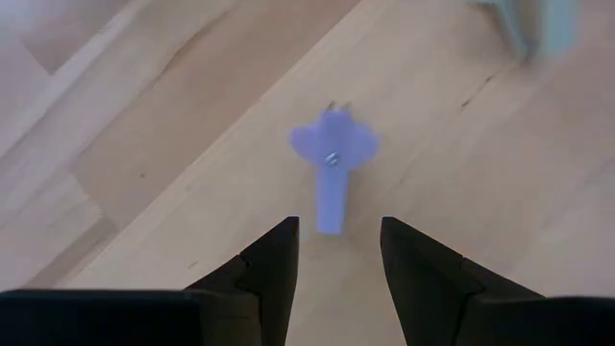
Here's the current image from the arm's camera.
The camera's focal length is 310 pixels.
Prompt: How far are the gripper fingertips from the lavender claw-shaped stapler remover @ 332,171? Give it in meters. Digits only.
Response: 0.040

